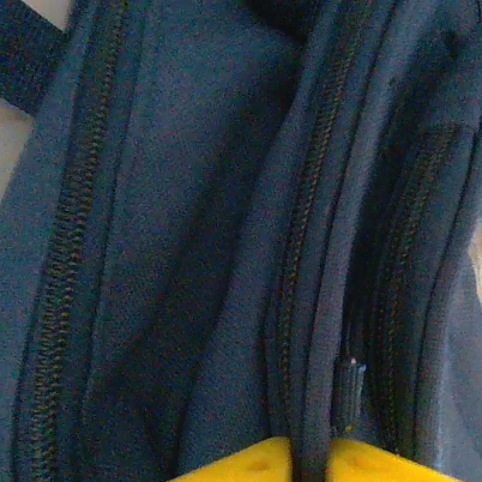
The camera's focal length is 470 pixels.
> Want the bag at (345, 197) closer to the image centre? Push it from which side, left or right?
right
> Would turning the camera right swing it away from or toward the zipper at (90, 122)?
away from
